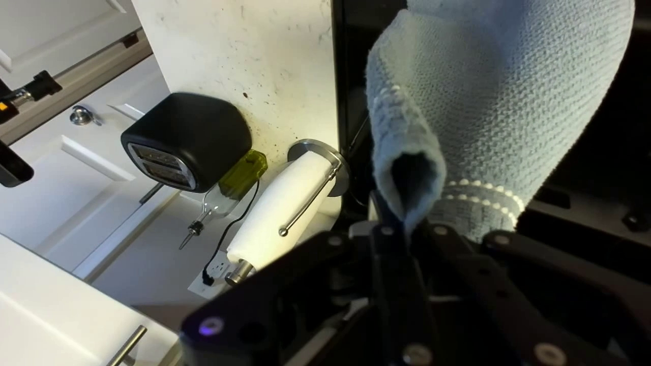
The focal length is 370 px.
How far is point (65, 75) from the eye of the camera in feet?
5.343

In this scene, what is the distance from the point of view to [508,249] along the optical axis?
116mm

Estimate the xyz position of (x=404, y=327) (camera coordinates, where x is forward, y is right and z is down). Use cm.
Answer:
(7.5, 1.5, 2.9)

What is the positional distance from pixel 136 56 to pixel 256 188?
1405mm

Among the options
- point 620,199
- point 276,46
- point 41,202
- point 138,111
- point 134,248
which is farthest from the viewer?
point 138,111

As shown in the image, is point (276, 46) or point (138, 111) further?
point (138, 111)

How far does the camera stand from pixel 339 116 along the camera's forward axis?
0.749 metres

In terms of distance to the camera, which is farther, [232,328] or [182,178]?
[182,178]

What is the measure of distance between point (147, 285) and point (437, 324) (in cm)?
97.0

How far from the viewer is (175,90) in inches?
36.94

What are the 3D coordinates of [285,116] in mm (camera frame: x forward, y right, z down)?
(821, -93, -148)

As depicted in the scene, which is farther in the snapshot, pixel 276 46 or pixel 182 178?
pixel 182 178

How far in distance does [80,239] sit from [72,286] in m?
0.536

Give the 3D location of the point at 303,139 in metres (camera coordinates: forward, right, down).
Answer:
(0.845, -0.055, -0.100)

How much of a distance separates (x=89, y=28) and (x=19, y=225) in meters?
1.102

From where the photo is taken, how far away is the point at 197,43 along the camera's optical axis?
79.0 centimetres

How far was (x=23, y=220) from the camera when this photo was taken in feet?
3.343

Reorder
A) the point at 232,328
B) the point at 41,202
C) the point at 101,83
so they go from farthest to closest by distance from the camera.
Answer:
the point at 101,83 → the point at 41,202 → the point at 232,328

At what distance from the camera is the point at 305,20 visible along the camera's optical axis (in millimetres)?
635

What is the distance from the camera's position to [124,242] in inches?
39.25

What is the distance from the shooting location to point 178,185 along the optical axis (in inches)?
33.83

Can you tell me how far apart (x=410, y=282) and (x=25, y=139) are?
4.788 feet

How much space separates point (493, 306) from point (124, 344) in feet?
1.776
